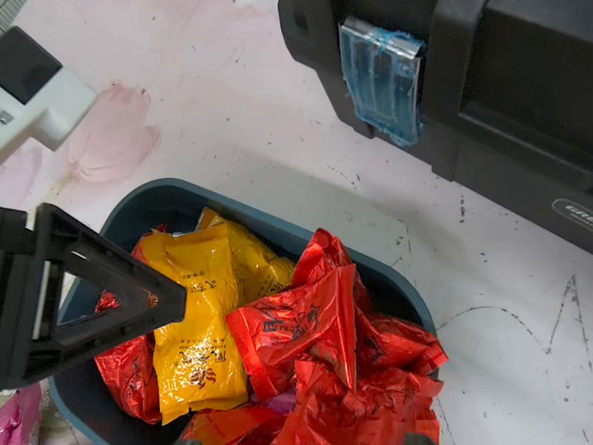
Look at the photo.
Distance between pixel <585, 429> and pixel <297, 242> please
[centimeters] Around 20.0 cm.
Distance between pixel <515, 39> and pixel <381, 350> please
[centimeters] Around 14.0 cm.
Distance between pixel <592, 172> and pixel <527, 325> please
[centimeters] Around 12.4 cm.
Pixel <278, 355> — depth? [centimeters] Close to 22.4 cm.
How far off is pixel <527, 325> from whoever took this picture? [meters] Roughly 0.260 m from the viewpoint.
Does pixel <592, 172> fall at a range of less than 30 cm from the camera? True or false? True
